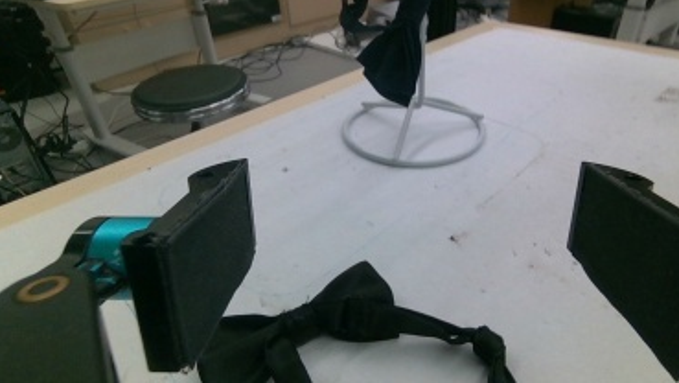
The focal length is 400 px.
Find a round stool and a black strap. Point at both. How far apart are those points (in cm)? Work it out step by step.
Round stool: pixel (188, 92), depth ≈ 107.1 cm
Black strap: pixel (251, 354), depth ≈ 18.9 cm
Offset across the image ≈ 51.6 cm
Depth offset = 107.1 - 18.9 = 88.2 cm
Total distance = √(offset across the image² + depth offset²) = √(51.6² + 88.2²) = 102.2 cm
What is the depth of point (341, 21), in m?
0.250
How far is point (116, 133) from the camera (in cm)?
179.7
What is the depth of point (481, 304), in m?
0.221
